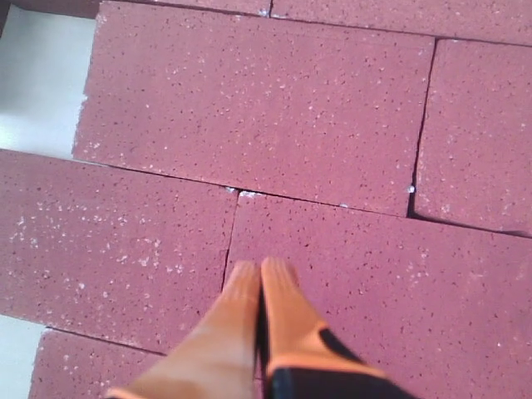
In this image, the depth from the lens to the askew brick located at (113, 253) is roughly 0.291 m.
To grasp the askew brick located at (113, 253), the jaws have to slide left.
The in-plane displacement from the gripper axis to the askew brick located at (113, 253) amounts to 0.105 m left and 0.076 m down.
